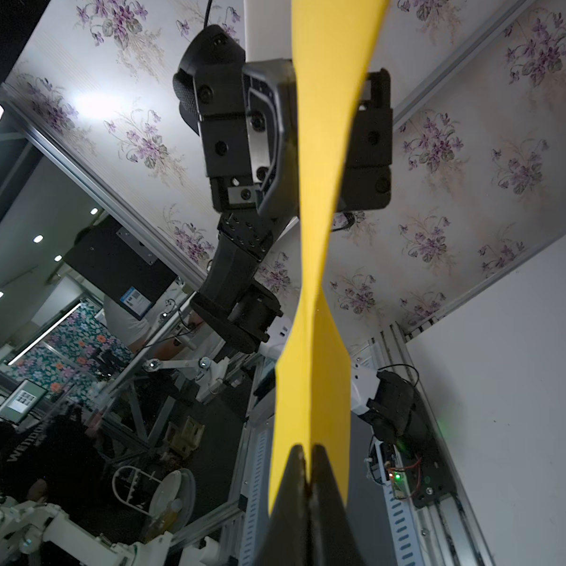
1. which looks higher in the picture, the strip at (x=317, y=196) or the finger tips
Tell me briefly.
The strip at (x=317, y=196) is higher in the picture.
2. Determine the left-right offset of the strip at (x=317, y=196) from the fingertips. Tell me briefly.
Probably 0.003 metres right.
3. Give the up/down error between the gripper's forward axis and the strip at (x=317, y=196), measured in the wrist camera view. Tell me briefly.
A correction of 0.071 metres up.
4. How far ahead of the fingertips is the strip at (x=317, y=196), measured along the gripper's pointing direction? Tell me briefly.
0.012 metres ahead.
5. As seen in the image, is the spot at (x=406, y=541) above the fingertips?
No.
